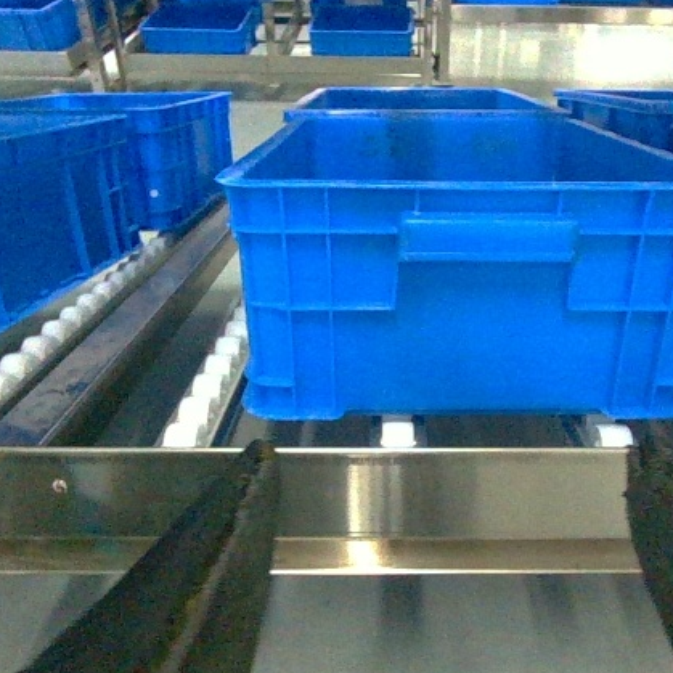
Which side of the fingers is the crates @ (479, 261) on, and how far over? Roughly is fine.
Answer: 36 millimeters right
How far is the crates @ (479, 261) in front of your fingers, counting only the gripper's forward direction? Roughly is fine.
Answer: 275 millimeters
